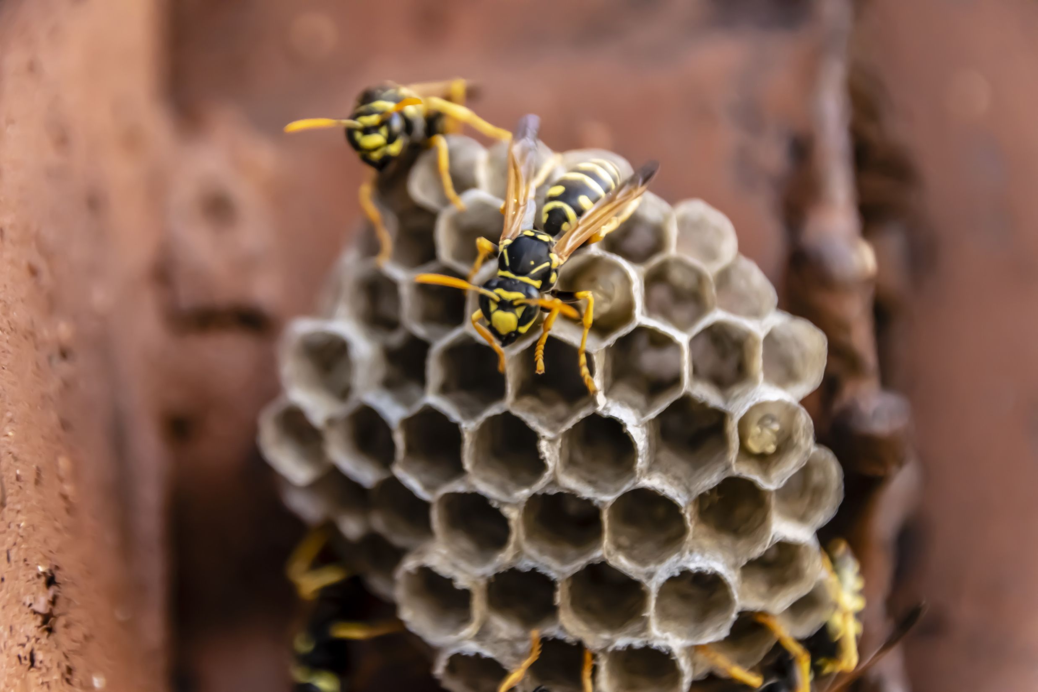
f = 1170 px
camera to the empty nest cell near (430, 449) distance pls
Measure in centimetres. around 7.4 centimetres
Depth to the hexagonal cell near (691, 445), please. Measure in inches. around 2.8 inches
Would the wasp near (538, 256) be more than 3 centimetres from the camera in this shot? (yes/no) yes
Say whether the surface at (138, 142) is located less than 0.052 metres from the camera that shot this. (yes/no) no
